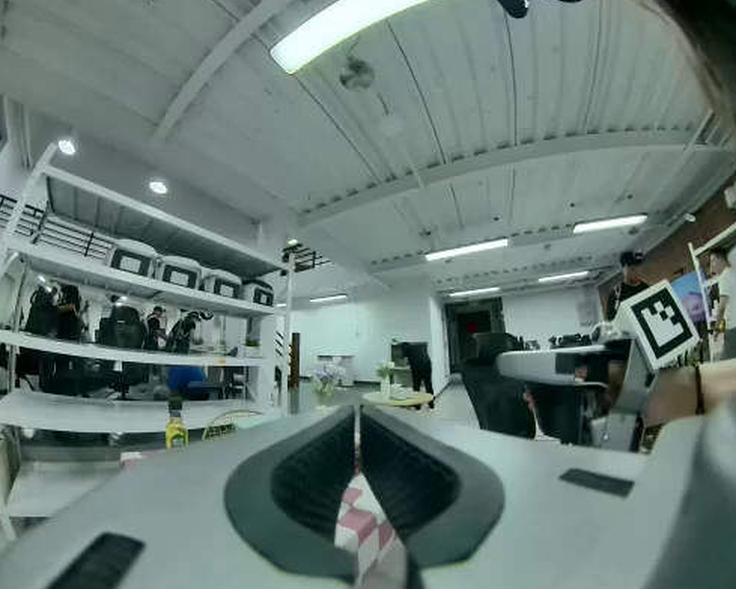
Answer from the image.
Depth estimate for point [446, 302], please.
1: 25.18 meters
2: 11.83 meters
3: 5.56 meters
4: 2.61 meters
3
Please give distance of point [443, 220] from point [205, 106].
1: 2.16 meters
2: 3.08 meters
2
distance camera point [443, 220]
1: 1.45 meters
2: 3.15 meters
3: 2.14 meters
2
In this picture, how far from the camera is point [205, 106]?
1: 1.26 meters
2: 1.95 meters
1
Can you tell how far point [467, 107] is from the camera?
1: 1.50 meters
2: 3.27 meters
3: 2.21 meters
1
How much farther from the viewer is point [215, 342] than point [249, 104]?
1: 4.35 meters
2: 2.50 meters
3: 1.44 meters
2
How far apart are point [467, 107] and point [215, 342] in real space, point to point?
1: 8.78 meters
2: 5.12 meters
2
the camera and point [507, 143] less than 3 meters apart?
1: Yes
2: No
1
